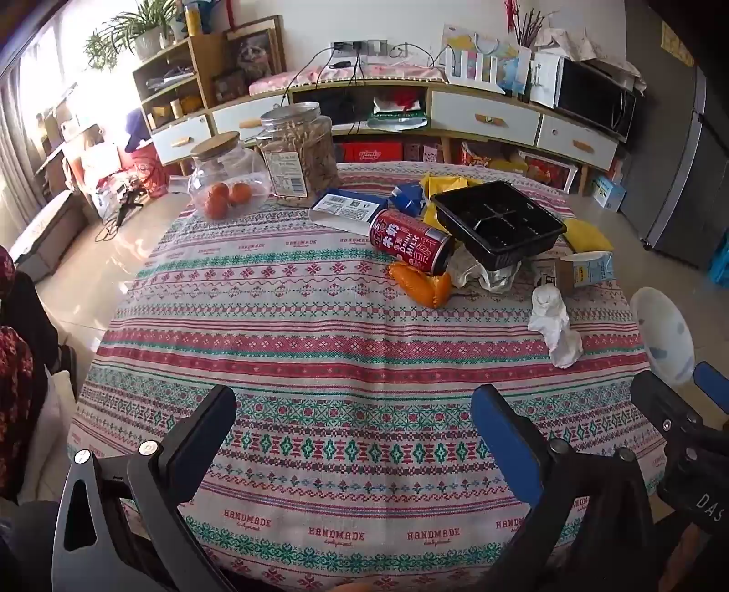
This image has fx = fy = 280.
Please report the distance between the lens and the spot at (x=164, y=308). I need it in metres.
0.306 metres.
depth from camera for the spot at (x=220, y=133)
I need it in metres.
0.988 metres.
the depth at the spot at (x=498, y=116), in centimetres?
83.9 centimetres.
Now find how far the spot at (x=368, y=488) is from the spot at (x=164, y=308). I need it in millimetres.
320 millimetres.
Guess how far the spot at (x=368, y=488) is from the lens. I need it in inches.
7.1 inches.
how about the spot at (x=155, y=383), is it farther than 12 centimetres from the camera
Yes.
